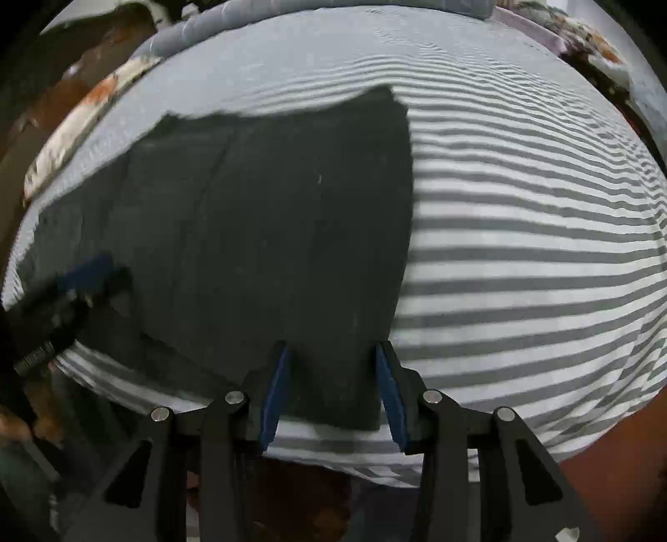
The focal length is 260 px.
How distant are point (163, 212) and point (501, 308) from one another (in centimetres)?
24.6

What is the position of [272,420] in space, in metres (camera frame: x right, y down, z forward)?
(-0.020, 0.046, 0.075)

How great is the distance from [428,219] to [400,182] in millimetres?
31

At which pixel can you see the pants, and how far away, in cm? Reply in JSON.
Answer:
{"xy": [271, 233], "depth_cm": 14.9}

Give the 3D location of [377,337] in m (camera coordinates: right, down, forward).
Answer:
(0.023, 0.026, 0.123)

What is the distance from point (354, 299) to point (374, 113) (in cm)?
15.3

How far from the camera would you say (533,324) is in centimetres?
10.8

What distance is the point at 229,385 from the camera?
12.9 centimetres

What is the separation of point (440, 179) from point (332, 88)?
0.515 ft

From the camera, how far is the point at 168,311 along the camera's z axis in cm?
14.6

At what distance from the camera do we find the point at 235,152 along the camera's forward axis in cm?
17.9

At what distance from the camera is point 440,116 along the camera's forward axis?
0.167 m

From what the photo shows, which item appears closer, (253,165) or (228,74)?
(253,165)

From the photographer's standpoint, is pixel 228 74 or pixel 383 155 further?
pixel 228 74

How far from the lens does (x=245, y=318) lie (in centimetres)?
13.7

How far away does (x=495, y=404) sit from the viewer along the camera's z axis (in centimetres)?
10.1

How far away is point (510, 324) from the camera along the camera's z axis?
0.365 ft

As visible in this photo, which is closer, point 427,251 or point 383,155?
point 427,251
